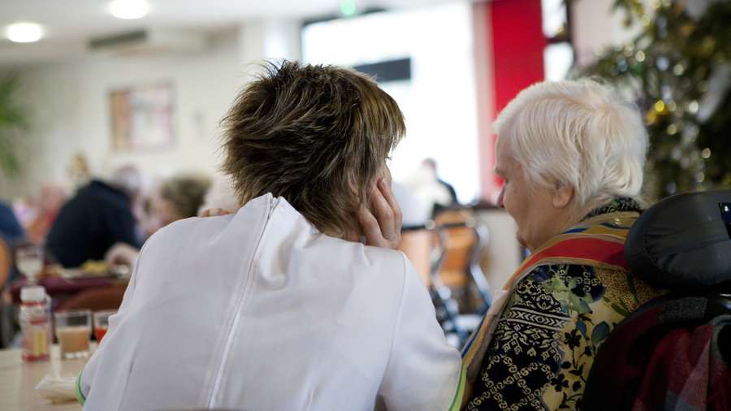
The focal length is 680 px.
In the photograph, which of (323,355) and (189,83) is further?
(189,83)

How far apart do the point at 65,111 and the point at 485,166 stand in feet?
21.5

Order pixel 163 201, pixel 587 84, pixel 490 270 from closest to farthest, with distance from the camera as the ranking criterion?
1. pixel 587 84
2. pixel 163 201
3. pixel 490 270

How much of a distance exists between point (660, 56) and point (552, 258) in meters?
2.59

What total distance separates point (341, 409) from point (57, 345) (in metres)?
1.29

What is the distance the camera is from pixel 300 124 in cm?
101

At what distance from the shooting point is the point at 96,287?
3.18 metres

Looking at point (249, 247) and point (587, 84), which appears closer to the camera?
point (249, 247)

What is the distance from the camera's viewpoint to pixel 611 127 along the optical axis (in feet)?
4.52

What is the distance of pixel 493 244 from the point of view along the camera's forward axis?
6289 millimetres

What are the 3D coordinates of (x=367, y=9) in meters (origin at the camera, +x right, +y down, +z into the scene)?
(0.02, -2.32, 8.06)

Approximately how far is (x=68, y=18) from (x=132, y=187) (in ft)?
14.2

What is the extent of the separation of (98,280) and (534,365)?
8.69 ft

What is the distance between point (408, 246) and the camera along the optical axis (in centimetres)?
362

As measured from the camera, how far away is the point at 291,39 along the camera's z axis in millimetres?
8555

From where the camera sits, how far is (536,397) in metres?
1.12

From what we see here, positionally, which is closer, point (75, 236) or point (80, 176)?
point (75, 236)

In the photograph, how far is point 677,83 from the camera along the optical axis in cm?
336

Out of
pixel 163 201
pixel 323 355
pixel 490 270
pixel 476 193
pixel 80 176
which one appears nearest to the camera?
pixel 323 355

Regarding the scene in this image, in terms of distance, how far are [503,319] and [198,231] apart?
1.84ft

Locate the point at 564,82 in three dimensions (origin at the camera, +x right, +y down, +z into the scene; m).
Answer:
(0.42, -0.26, 1.45)

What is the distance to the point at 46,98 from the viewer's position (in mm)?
10359

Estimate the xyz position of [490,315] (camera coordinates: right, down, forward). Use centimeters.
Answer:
(23, 20, 123)
